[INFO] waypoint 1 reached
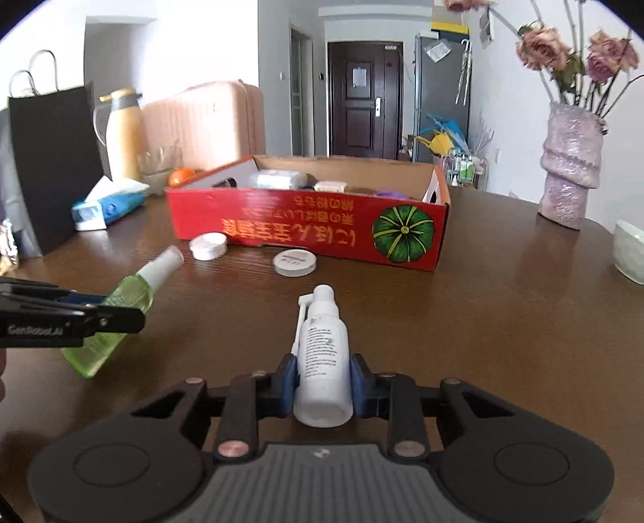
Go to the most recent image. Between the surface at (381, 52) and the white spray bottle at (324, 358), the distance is 498.3 centimeters.
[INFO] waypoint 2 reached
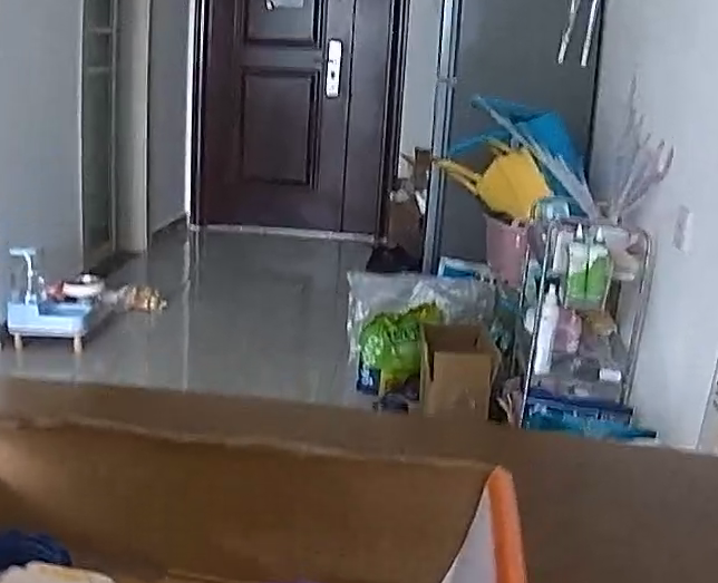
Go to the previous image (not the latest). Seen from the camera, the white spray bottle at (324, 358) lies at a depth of 12.8 centimeters.
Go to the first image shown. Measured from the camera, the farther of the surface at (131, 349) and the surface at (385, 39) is the surface at (385, 39).
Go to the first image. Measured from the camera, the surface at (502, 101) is 130.2 centimeters away.
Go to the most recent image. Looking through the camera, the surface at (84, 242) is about 348.7 centimeters away.
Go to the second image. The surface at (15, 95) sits 272.4 centimeters from the camera.
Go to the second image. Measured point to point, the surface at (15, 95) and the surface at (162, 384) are 118.3 centimeters apart.
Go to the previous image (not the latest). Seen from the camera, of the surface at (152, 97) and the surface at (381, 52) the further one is the surface at (381, 52).
